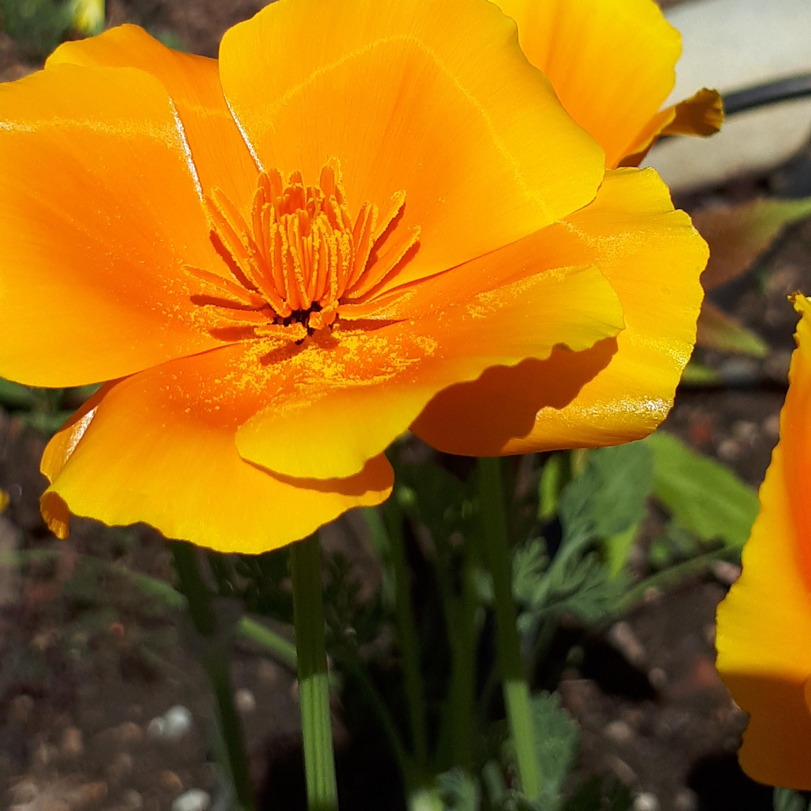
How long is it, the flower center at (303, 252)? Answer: around 2.3cm
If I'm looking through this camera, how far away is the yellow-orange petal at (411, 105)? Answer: Depth: 16.8cm.
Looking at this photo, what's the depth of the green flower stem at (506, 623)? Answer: Around 17.0cm.
